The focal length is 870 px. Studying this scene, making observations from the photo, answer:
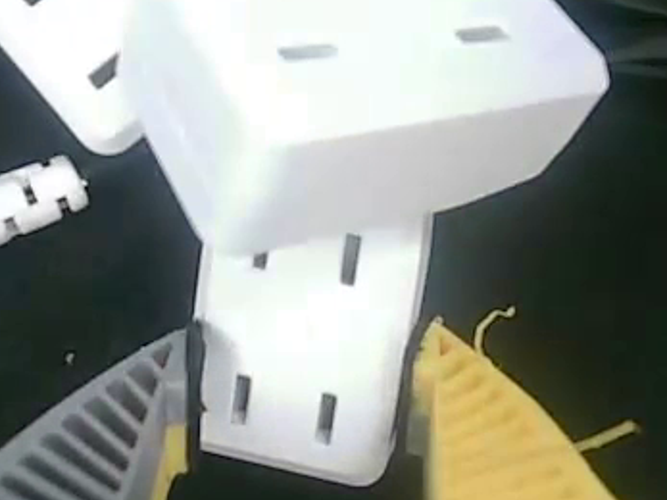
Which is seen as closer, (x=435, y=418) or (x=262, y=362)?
(x=435, y=418)

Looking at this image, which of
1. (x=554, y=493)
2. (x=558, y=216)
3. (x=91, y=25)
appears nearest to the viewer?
(x=554, y=493)

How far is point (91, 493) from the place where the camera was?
9.5 centimetres

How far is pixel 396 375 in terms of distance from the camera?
0.440ft

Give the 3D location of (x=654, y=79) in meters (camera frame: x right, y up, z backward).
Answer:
(0.058, 0.031, -0.161)

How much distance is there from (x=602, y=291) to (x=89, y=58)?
0.334 ft

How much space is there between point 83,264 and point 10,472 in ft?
0.244

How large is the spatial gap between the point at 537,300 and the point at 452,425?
0.061m

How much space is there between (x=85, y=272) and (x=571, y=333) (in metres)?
0.093

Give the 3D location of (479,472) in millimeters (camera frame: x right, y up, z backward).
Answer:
(17, -25, -102)

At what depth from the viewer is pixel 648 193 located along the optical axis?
0.165 metres

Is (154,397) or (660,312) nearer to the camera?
(154,397)

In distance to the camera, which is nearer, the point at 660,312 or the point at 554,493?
the point at 554,493

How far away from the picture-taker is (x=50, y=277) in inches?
6.49

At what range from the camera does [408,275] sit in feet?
0.432

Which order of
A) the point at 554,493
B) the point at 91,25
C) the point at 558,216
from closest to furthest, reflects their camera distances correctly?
the point at 554,493
the point at 91,25
the point at 558,216

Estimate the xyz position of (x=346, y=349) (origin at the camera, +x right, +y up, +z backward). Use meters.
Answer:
(0.002, -0.015, -0.134)

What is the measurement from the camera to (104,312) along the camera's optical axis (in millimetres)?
168

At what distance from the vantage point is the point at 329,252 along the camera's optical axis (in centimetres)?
13.1

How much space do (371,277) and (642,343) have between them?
67mm

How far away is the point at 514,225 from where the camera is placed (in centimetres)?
16.4

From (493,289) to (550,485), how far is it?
6.9 cm

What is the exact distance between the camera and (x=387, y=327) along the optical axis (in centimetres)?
13.3
